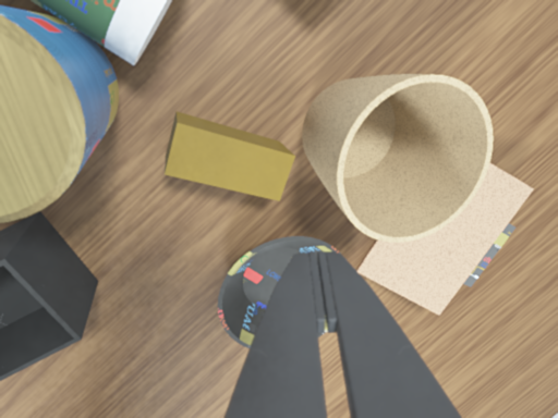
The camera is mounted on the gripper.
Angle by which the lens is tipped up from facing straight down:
28°
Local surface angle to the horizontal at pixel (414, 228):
87°
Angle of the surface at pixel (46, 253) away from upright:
0°
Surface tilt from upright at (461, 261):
73°
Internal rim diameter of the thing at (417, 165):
0.084 m
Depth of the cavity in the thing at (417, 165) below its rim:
0.081 m
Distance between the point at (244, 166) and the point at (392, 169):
0.112 m
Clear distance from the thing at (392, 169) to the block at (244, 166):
0.011 m
